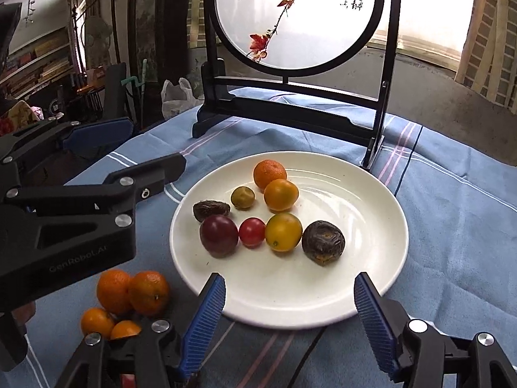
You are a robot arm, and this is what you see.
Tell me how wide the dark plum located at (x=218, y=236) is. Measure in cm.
Roughly 3.9 cm.
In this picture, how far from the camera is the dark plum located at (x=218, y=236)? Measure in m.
Roughly 0.233 m.
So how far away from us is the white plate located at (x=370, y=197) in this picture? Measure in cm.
Roughly 30.0 cm.
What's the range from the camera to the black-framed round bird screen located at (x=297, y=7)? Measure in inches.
Roughly 11.3 in.
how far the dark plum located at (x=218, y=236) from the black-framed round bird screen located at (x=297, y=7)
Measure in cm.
Roughly 35.5 cm.
